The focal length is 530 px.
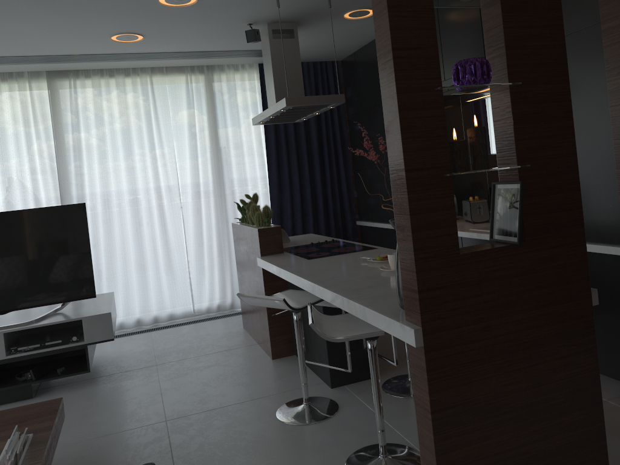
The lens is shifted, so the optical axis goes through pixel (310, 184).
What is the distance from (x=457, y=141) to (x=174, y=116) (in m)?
4.09

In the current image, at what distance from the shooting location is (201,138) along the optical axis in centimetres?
552

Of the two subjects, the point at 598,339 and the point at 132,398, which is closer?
the point at 598,339

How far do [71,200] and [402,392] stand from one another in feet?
12.0

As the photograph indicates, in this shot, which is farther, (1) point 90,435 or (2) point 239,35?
(2) point 239,35

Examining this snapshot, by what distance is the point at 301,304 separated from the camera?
2825mm

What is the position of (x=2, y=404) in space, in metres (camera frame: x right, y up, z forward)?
(-2.06, -1.47, 3.59)

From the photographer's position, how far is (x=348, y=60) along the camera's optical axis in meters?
5.74

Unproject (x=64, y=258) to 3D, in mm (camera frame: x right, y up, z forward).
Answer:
(-1774, -535, 3864)

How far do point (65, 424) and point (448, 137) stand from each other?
280 centimetres

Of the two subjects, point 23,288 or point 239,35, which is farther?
point 239,35

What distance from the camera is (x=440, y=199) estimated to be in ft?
5.90

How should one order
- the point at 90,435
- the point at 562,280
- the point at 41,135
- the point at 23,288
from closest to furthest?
the point at 562,280 < the point at 90,435 < the point at 23,288 < the point at 41,135

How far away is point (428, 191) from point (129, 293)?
4.21 meters

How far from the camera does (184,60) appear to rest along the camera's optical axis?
516 centimetres

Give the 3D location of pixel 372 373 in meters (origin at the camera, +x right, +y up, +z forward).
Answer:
(0.27, -0.83, 2.34)

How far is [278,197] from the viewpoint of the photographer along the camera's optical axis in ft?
18.7

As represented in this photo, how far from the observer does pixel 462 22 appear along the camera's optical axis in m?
3.82

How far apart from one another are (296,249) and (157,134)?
2201 millimetres

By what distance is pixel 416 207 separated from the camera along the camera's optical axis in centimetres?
177

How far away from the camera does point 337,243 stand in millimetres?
4165

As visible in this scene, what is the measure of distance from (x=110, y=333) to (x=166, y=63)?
8.73ft

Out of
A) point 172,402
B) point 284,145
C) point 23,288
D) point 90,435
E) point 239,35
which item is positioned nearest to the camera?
point 90,435
